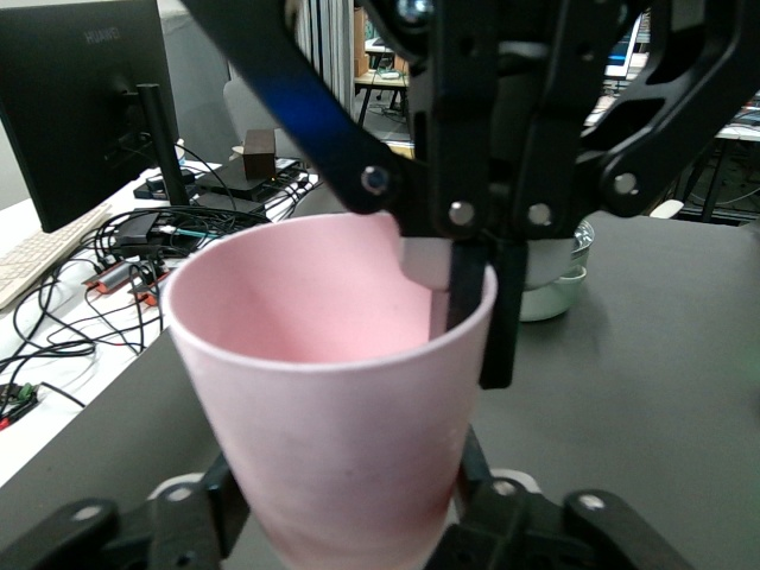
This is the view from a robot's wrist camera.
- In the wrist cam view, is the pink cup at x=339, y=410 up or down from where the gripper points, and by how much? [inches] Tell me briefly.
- About 1.8in up.
